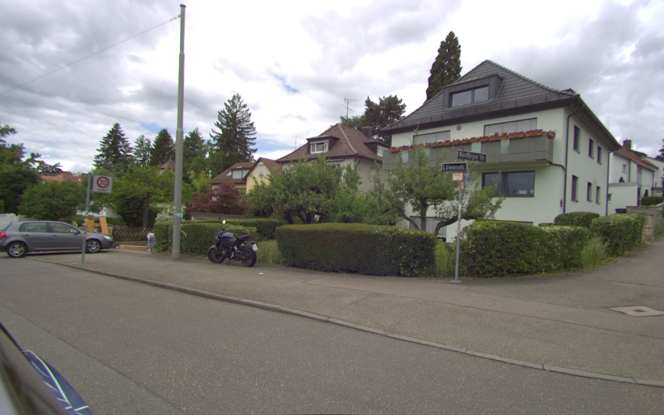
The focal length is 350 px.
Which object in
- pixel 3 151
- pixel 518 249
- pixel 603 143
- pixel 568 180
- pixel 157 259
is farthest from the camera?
pixel 3 151

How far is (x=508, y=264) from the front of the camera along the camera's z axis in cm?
798

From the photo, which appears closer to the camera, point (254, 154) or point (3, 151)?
point (3, 151)

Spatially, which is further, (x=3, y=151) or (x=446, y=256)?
(x=3, y=151)

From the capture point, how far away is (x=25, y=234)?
14290 millimetres

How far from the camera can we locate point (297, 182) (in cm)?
1275

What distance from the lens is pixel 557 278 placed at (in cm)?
785

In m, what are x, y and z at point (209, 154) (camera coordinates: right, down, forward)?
(-23.69, -10.16, 69.54)

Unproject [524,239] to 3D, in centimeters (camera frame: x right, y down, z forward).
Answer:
(462, 76, 807)

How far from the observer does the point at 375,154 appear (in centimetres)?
3555

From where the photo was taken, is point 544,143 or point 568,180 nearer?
point 544,143

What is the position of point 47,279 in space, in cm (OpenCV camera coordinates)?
(-697, 179, 863)

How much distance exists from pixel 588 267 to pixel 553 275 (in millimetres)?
1533

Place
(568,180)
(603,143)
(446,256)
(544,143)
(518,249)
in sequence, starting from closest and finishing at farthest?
(518,249) → (446,256) → (544,143) → (568,180) → (603,143)

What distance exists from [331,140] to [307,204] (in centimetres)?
2227

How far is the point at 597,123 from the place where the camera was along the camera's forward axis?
68.6ft

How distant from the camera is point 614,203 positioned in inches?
1189

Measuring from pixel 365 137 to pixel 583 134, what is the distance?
73.1 ft

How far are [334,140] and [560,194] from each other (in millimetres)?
20848

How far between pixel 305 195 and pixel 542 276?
7.29 meters

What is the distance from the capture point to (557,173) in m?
17.6

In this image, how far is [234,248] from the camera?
33.9 ft

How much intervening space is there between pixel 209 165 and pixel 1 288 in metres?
63.0
